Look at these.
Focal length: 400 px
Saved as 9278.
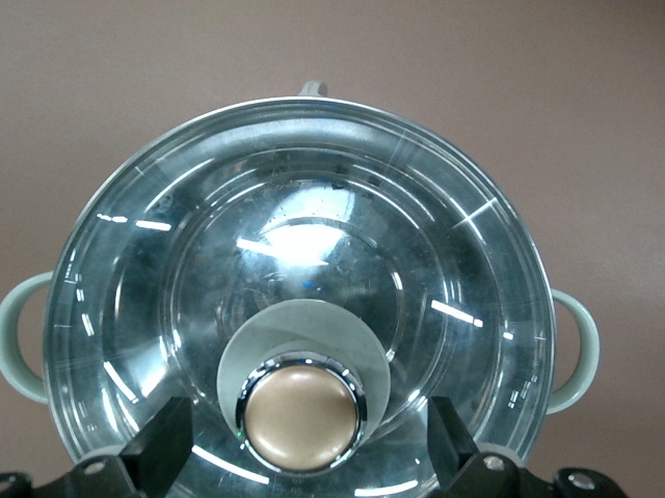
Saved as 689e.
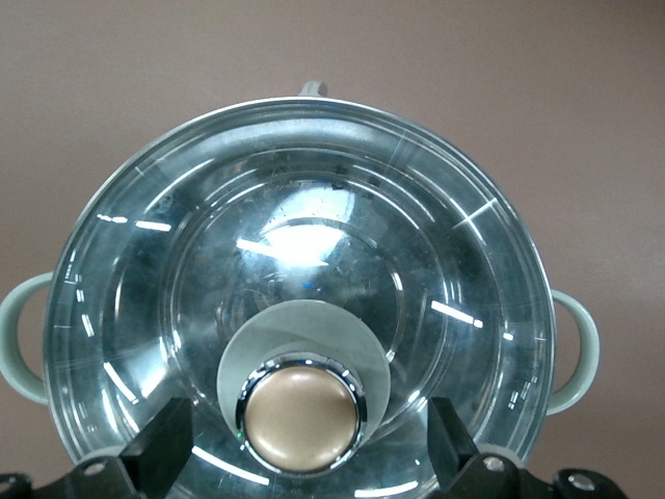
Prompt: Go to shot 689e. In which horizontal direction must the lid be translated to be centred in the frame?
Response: Right.

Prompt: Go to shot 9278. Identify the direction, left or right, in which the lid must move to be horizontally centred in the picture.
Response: Right.

